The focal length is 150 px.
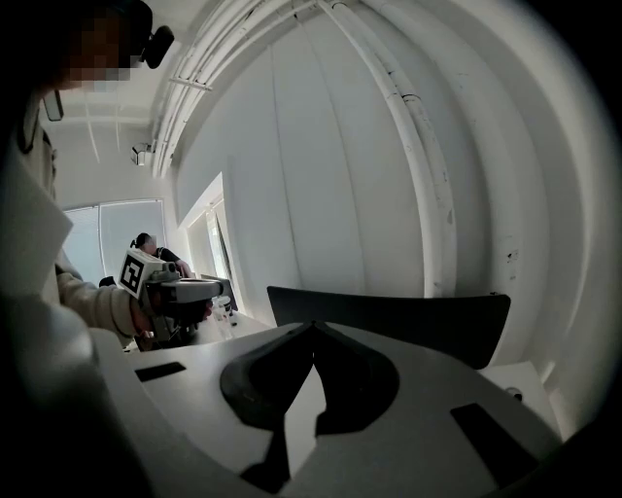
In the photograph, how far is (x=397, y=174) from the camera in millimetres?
398

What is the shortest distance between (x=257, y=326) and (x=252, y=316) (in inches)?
11.05

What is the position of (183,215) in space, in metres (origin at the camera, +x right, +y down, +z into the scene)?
(-2.089, -0.551, 1.901)

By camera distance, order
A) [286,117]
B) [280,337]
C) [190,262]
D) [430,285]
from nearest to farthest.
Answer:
1. [280,337]
2. [430,285]
3. [286,117]
4. [190,262]

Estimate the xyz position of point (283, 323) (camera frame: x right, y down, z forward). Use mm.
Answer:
(-134, 343, 633)

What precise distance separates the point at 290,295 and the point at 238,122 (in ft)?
4.018

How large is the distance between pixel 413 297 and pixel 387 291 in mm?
92

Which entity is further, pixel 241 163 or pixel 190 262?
pixel 190 262

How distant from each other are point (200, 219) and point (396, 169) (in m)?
2.384

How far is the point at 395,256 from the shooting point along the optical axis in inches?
17.60

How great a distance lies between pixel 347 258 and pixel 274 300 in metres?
0.370

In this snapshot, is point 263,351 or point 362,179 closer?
point 263,351

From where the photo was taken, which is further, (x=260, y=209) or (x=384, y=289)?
(x=260, y=209)

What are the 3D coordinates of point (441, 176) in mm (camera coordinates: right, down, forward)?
(328, -185, 278)

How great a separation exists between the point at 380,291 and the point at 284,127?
0.856 meters

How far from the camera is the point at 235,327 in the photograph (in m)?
0.774

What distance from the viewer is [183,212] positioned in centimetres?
187.8

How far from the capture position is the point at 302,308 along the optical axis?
537 mm

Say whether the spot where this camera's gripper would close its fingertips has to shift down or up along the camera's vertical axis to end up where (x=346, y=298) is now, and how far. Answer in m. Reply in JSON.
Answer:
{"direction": "down", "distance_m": 0.092}

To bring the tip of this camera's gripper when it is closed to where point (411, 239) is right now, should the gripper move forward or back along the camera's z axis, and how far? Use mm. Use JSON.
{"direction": "forward", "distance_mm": 304}

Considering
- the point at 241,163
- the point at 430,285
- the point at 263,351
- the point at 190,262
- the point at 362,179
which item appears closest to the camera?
the point at 263,351

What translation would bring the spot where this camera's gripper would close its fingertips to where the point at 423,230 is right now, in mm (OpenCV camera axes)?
(287, -102, 211)

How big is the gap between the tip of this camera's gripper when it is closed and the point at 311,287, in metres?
0.567

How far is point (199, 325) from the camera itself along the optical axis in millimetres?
797

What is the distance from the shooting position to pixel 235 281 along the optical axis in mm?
1048

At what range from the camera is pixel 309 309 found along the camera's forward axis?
517mm

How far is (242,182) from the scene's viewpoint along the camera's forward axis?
2.749 feet
